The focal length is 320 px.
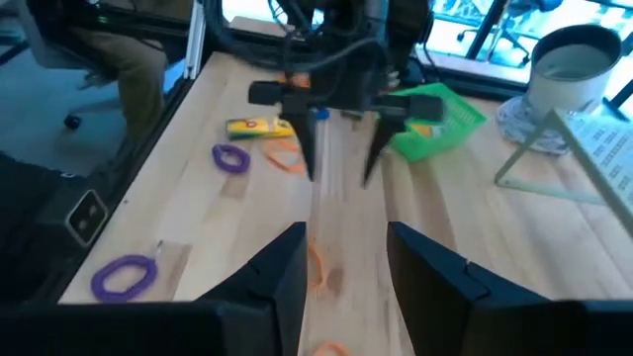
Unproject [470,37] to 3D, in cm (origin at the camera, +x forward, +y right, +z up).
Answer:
(312.7, 144.3, 138.0)

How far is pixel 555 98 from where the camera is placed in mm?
497

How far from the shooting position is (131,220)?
1.138 ft

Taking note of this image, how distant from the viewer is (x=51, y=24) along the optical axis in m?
1.099

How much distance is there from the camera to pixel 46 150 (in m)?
1.400

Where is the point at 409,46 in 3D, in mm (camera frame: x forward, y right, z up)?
(598, 162, 244)

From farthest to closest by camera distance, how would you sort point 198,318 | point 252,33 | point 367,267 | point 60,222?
point 252,33, point 367,267, point 60,222, point 198,318

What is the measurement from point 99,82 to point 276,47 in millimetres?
854

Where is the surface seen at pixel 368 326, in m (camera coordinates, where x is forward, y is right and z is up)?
(0.313, 0.044, -0.146)

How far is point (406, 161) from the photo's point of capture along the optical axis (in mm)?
492

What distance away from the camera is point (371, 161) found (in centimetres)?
32.1

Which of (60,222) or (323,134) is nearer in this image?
(60,222)

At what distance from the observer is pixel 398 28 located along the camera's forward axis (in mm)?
568

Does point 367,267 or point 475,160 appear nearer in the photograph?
point 367,267

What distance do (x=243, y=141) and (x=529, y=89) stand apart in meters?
0.488

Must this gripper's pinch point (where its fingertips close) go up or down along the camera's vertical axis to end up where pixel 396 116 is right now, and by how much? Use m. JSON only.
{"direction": "up", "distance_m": 0.074}

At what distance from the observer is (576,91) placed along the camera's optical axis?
474 millimetres

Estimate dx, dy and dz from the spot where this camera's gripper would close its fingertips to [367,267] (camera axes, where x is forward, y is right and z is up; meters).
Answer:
(0.249, 0.039, -0.082)

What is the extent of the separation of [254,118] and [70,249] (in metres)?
0.273

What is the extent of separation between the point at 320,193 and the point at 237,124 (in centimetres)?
16.2

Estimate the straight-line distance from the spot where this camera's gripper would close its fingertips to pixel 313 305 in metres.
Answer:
0.236

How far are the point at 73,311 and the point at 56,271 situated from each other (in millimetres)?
351

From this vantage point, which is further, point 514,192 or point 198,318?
point 514,192

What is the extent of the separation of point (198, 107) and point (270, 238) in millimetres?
260

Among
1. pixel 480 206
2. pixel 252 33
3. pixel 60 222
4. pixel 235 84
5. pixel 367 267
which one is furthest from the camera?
pixel 252 33

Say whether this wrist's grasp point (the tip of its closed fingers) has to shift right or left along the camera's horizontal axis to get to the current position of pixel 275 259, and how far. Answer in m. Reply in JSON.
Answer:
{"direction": "left", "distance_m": 0.022}

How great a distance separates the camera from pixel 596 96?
1.592 feet
